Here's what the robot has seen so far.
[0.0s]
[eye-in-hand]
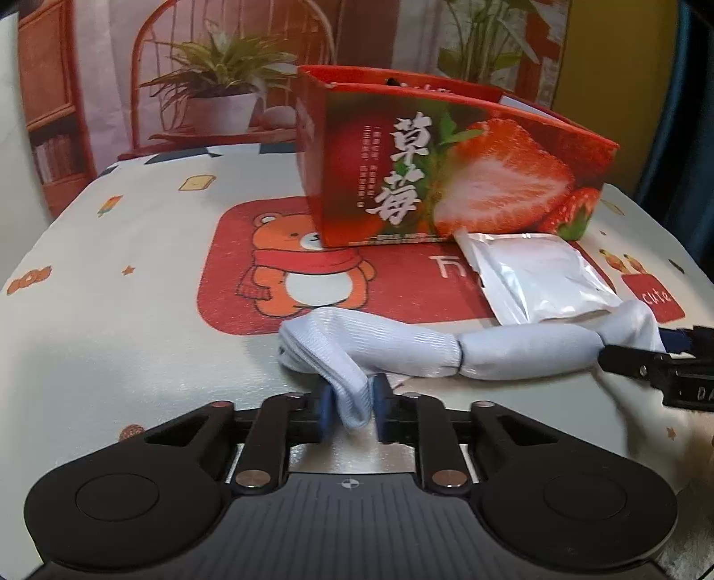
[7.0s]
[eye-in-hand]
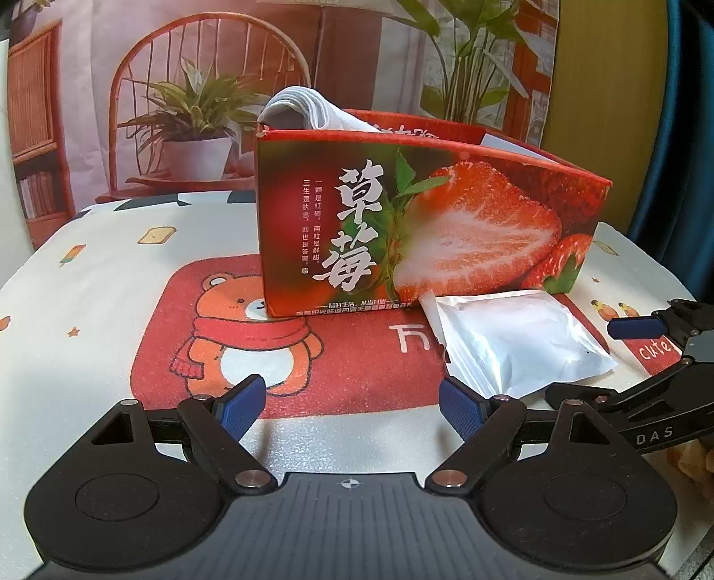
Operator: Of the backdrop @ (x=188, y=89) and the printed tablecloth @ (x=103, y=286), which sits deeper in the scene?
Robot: backdrop
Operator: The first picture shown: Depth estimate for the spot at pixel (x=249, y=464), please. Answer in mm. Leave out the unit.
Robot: 63
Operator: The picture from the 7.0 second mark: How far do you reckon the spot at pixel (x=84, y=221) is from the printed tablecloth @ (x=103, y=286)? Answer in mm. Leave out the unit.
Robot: 235
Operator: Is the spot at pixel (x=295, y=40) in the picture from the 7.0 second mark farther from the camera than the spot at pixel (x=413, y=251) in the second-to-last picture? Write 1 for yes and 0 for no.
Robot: 1
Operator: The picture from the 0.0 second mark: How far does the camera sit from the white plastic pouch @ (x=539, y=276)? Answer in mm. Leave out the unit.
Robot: 245
